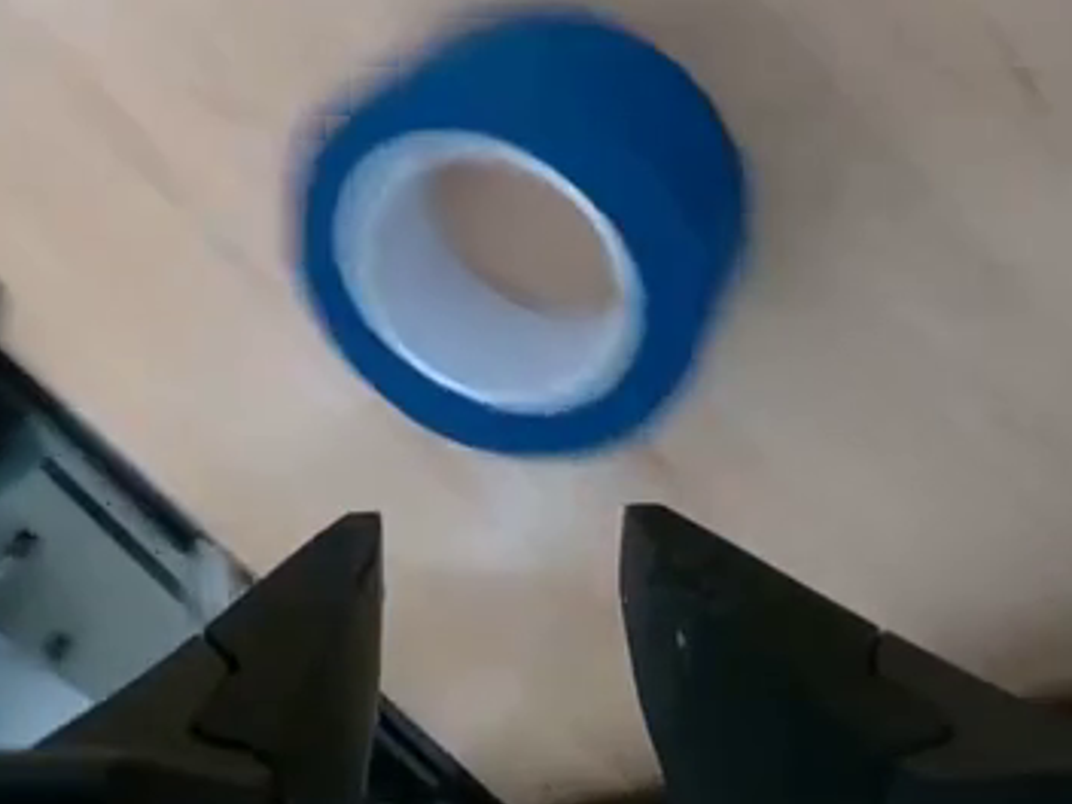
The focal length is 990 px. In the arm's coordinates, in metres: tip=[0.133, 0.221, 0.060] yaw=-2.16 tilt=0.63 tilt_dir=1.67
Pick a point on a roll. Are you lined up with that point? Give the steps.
Roll: at (522, 236)
Going straight down, the gripper lands at: (614, 362)
Offset right in the image ≈ -0.024 m
Offset up in the image ≈ -0.003 m
Image right, in the arm's axes = (cos(yaw), sin(yaw)) = (cos(-2.16), sin(-2.16)) = (-0.556, -0.831)
Image up, in the arm's axes = (-sin(yaw), cos(yaw)) = (0.831, -0.556)
Move = offset right × image right + offset up × image up = -0.024 × (-0.556, -0.831) + (-0.003) × (0.831, -0.556) = (0.011, 0.022) m
New position = tip + move = (0.133, 0.221) + (0.011, 0.022) = (0.144, 0.243) m
Length of the move = √(0.011² + 0.022²) = 0.025 m
Lined up (within 0.02 m)? 0.025 ≥ 0.02, so no
